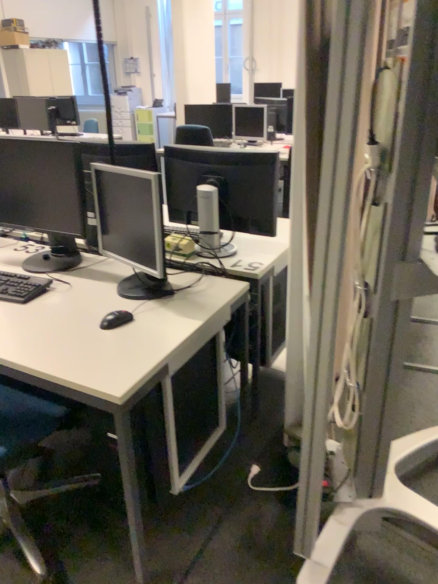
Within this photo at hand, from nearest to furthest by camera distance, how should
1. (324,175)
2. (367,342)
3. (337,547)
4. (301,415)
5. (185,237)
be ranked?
(324,175)
(367,342)
(337,547)
(301,415)
(185,237)

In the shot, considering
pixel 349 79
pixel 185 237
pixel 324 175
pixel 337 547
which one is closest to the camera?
pixel 349 79

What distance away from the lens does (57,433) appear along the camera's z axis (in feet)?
5.43

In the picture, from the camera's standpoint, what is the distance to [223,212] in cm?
211

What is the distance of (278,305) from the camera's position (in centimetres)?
227

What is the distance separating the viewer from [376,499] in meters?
1.47

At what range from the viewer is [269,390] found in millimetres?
2217

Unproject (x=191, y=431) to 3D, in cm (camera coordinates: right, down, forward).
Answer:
(-10, 52, 174)

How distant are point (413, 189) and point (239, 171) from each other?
1.00 metres

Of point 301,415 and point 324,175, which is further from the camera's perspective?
point 301,415

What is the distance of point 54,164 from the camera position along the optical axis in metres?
1.84

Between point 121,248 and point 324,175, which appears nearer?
point 324,175

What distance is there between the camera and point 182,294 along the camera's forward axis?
1769 mm

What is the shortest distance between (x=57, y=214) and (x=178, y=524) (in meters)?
1.25

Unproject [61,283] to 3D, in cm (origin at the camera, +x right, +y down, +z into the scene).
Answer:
(-61, -1, 189)

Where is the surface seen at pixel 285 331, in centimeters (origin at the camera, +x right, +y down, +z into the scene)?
(27, 18, 191)

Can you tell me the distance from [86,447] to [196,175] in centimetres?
126

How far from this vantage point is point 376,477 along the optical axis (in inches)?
57.2

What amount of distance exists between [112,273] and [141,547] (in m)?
1.00

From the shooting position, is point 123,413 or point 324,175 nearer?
point 324,175

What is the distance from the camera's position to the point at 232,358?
199 centimetres

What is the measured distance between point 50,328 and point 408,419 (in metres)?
1.55

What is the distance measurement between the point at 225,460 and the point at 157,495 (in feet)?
1.26
